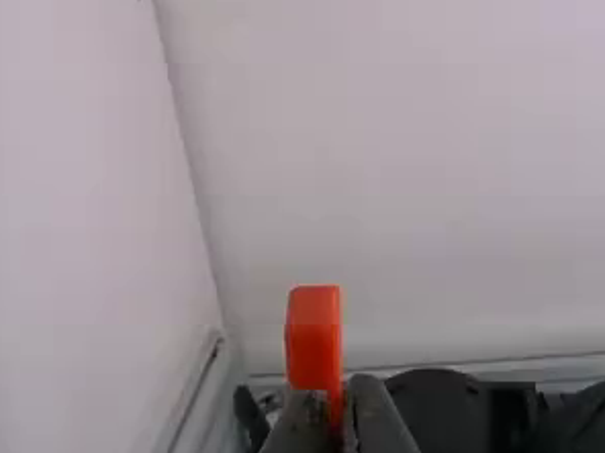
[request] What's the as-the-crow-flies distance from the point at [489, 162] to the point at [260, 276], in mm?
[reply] It comes to 322 millimeters.
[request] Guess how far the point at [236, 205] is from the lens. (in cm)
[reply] That's 99.7 centimeters.
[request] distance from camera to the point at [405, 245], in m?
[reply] About 0.983 meters from the camera.
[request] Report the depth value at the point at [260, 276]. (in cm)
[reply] 103.0 centimeters or so.
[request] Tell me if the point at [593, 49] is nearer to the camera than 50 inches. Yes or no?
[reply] yes
